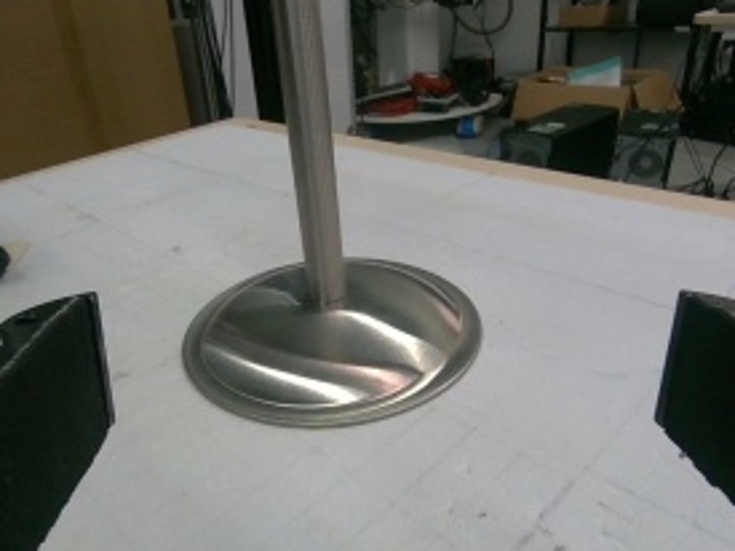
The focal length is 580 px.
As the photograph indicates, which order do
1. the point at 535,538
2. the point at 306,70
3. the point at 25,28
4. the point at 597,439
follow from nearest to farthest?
the point at 535,538 → the point at 597,439 → the point at 306,70 → the point at 25,28

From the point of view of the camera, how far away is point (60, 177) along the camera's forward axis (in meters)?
0.568

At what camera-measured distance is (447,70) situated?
3379 millimetres

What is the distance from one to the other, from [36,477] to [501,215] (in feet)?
1.228

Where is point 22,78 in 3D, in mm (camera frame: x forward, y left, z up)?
(1290, 799, 456)

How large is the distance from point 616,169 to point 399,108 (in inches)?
56.85

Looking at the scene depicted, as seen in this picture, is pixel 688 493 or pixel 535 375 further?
pixel 535 375

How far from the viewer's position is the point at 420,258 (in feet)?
1.175

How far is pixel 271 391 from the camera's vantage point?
0.243m

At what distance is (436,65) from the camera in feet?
10.848

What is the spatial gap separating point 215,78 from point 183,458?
1.927m

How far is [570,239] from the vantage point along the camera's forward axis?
1.210 feet

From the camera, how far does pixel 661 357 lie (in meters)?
0.258

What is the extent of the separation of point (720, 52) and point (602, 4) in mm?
618

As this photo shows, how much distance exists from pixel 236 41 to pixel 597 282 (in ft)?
6.096

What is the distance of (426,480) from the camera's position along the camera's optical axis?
0.658ft

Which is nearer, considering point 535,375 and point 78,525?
point 78,525

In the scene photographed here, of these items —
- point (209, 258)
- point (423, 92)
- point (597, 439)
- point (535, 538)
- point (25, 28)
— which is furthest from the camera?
point (423, 92)

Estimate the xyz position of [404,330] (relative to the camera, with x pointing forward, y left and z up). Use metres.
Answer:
(0.278, -0.017, -0.026)

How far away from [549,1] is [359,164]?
3.096 meters

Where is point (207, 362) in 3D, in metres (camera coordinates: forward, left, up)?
(0.264, 0.075, -0.040)

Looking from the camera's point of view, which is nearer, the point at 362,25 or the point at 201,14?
the point at 201,14

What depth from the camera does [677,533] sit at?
179 millimetres
